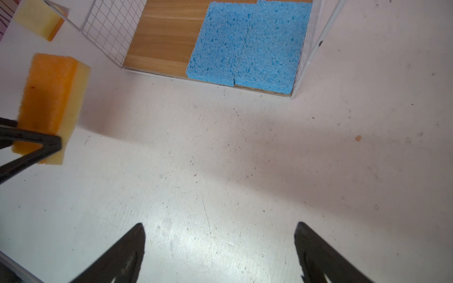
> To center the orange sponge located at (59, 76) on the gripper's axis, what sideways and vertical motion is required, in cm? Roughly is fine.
The sideways and vertical offset from the gripper's axis to the orange sponge located at (59, 76) is 18 centimeters to the left and 7 centimeters up.
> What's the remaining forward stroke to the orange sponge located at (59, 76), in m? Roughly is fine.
Counting only the direction the gripper points, the orange sponge located at (59, 76) is ahead of the jaw tips by 0.14 meters.
